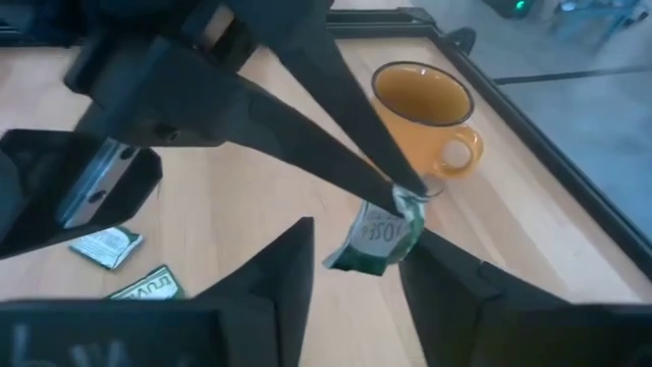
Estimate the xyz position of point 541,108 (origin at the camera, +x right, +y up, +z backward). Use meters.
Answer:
(1.483, 0.511, -2.243)

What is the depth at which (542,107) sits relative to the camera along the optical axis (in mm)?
2245

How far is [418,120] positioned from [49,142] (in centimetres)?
28.9

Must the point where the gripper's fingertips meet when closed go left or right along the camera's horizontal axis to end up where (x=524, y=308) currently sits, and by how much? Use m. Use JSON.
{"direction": "right", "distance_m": 0.022}

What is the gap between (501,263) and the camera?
0.338 meters

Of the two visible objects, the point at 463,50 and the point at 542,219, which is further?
the point at 463,50

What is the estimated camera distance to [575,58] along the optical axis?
279.6 centimetres

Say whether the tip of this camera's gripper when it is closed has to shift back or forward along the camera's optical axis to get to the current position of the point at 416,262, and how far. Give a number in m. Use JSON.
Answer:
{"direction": "back", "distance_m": 0.019}

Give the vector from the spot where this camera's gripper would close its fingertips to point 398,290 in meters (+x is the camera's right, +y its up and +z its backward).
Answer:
(0.058, -0.080, -0.197)

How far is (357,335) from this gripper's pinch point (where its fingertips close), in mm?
198

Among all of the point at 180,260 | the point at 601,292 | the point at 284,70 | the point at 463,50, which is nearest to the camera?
the point at 180,260

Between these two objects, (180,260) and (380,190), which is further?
(180,260)

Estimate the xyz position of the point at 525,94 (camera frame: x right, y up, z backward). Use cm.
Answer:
(142.7, 63.4, -233.5)

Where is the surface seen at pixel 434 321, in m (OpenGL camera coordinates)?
(0.026, -0.033, -0.079)

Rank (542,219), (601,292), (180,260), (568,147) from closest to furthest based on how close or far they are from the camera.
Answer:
(180,260) < (601,292) < (542,219) < (568,147)

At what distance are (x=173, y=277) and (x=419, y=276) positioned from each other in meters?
0.258

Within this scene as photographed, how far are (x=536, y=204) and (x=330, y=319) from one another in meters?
0.291

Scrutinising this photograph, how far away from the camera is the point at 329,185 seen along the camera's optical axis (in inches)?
14.81

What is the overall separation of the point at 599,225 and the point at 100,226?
1.601ft

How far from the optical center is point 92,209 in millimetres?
118

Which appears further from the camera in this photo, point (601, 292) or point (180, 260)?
point (601, 292)

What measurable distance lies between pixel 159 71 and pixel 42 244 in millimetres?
75

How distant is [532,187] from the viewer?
415mm

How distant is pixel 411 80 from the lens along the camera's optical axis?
0.377 metres

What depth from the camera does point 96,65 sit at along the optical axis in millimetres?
89

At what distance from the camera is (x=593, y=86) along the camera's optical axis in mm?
2530

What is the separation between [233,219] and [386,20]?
0.501m
